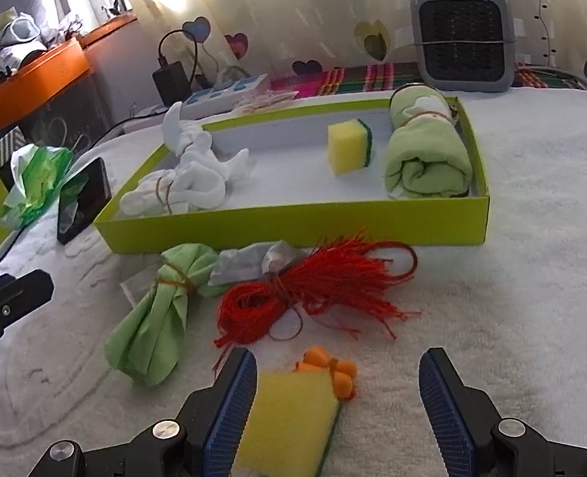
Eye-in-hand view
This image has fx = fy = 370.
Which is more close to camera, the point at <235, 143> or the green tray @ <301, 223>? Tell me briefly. That's the green tray @ <301, 223>.
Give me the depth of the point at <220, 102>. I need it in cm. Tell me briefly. 51.4 cm from the camera.
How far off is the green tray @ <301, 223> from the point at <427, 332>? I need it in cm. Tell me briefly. Looks like 9.2 cm.
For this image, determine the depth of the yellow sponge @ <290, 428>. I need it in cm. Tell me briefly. The yellow sponge @ <290, 428> sits about 12.2 cm away.
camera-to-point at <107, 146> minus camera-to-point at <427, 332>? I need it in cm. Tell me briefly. The point at <107, 146> sits 35.7 cm further back.
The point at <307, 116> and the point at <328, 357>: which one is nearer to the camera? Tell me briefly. That would be the point at <328, 357>.
